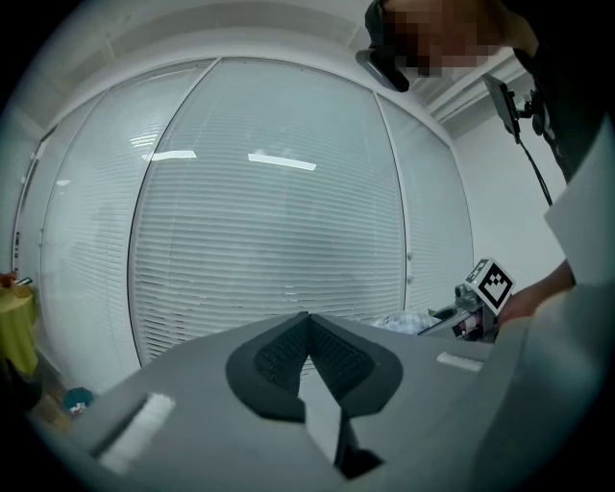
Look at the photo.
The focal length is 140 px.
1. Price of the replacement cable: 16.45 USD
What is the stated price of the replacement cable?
16.45 USD
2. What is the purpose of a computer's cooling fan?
A cooling fan moves air through the computer to carry heat away from its components.
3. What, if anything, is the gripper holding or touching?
A flat, pale object with a dark end
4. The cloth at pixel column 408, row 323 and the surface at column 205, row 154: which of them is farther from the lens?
The surface at column 205, row 154.
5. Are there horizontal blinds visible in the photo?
Yes, horizontal blinds are visible behind the glass panels.
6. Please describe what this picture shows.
A wide-angle view shows a dark gripper over a grey surface, with glass panels and white blinds behind it, a person on the right beside a cube bearing a black-and-white marker, and a yellow-green covering at the far left.
